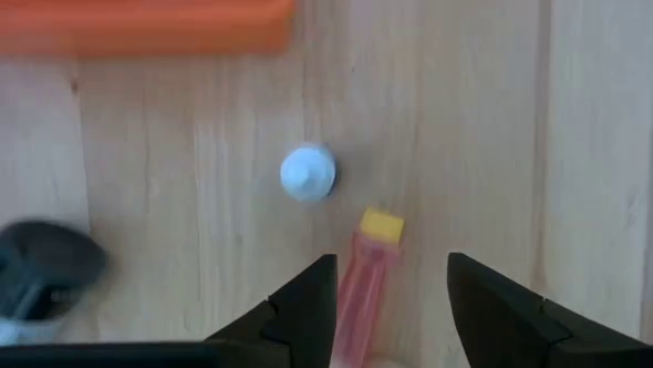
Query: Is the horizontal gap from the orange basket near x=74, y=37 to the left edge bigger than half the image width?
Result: no
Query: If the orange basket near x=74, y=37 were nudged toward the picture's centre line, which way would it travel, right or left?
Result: right
